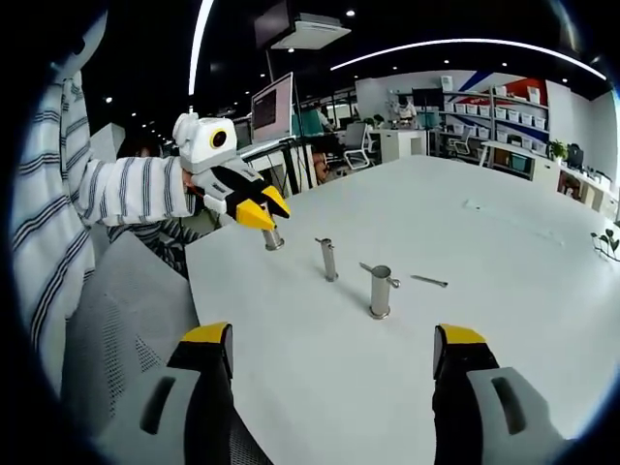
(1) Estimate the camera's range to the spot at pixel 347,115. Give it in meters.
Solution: 5.203 m
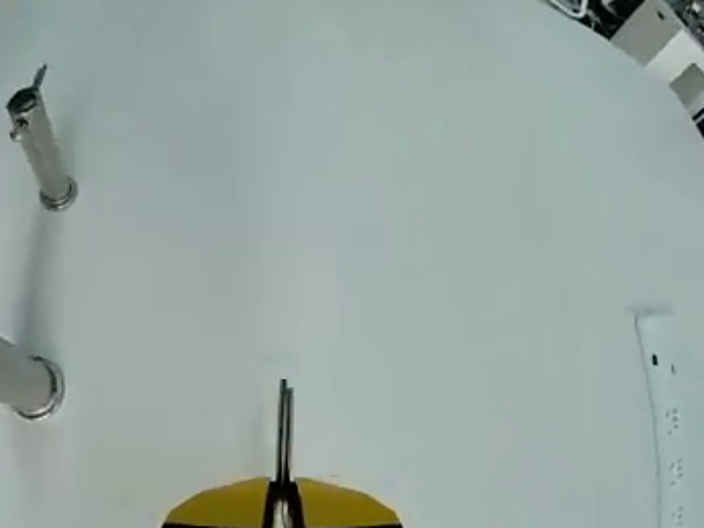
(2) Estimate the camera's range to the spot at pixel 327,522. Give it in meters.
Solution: 0.081 m
